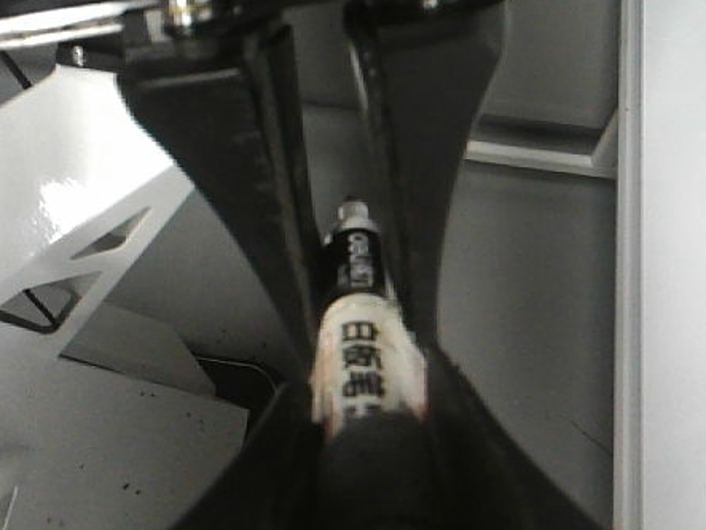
pixel <268, 503> to pixel <364, 303> dist (centimeters):
6.2
camera range to pixel <482, 164> (centimeters):
121.1
depth at pixel <364, 303> (centimeters):
14.0
spatial distance pixel <486, 288> to pixel <525, 185> (centimeters):
17.8
